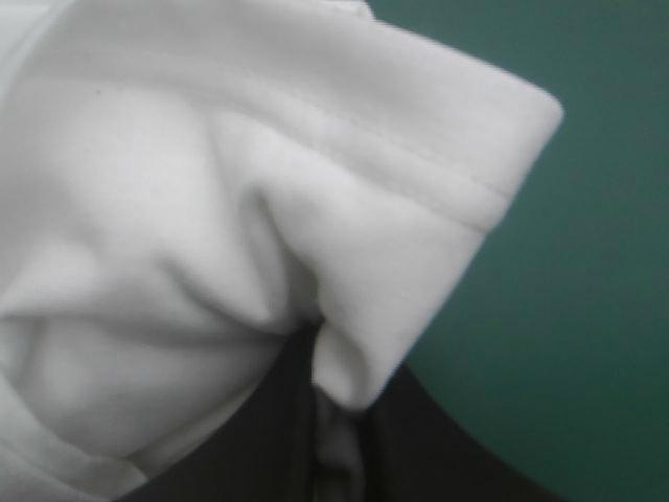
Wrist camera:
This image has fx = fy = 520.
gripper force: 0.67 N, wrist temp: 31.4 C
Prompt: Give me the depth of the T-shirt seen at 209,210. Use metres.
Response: 0.101

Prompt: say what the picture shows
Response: A blurry close-up of crumpled white fabric with a stitched hem, against a dark green background.

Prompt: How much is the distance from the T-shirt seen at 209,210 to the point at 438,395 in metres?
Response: 0.106

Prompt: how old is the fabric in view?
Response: Can't tell from the photo.

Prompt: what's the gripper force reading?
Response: 0.67 N

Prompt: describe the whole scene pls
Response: Folded white cloth fills the left and middle of the view, with a stitched edge running toward the upper right. Behind it on the right is a plain dark green surface, and there's a dark area at the bottom. The image is soft and out of focus.

